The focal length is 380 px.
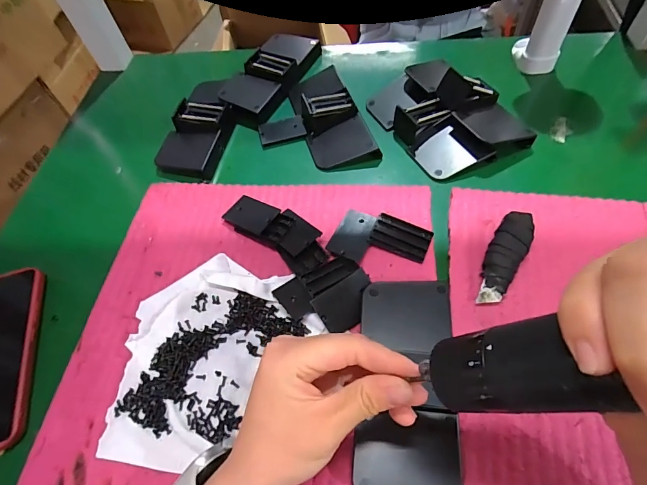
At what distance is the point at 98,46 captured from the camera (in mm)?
536

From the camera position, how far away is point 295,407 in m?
0.202

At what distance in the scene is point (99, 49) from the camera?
1.770ft

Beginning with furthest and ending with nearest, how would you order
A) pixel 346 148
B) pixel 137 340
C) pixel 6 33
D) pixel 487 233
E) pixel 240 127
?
1. pixel 6 33
2. pixel 240 127
3. pixel 346 148
4. pixel 487 233
5. pixel 137 340

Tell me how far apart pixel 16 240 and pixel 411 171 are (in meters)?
0.467

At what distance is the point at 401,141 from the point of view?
44.3cm

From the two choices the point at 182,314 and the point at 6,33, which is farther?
the point at 6,33

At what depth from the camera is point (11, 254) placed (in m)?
0.445

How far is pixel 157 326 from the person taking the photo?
33.6cm

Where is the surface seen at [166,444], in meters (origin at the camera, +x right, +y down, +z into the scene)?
(-0.118, 0.152, 0.286)

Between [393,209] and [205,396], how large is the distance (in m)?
0.243

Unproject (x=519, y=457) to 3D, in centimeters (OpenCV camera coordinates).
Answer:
(13.6, 14.9, 26.4)

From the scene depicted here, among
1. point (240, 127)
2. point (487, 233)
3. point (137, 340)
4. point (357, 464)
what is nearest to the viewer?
point (357, 464)

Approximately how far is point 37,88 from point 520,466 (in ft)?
5.337

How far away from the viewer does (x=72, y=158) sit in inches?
19.97

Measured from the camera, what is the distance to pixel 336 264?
1.149 feet

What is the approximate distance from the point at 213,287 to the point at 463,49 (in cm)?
46.1

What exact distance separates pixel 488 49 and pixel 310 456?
54.6 cm

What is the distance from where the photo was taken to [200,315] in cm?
33.9

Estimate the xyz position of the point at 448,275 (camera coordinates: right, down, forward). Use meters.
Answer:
(0.113, 0.029, 0.342)

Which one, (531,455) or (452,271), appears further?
(452,271)

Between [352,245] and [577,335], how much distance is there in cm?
25.0

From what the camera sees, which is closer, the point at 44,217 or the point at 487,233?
the point at 487,233
